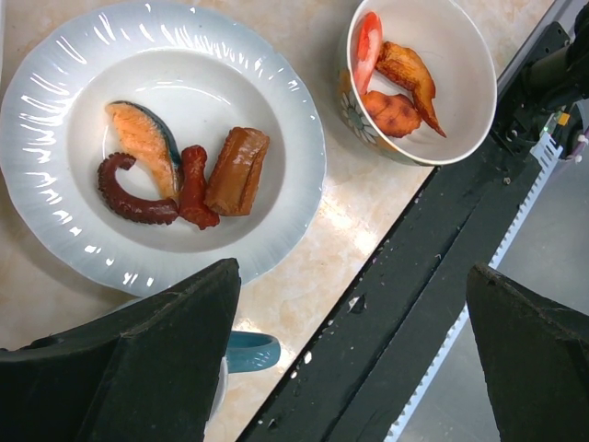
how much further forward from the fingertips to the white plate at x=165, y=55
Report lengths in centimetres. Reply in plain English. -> Along the gripper's pointing direction, the white plate at x=165, y=55 lies ahead of the fingertips by 19.3 cm.
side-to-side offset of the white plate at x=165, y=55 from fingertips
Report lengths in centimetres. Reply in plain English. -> With respect to the gripper tips, the lateral displacement of the white plate at x=165, y=55 is 13.3 cm left.
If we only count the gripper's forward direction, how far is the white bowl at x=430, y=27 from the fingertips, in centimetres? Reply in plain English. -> In the gripper's forward direction, the gap from the tips to the white bowl at x=430, y=27 measures 29.8 cm.
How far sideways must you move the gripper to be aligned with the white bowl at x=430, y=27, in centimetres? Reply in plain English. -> The lateral shift required before the jaws line up with the white bowl at x=430, y=27 is 7.6 cm right.
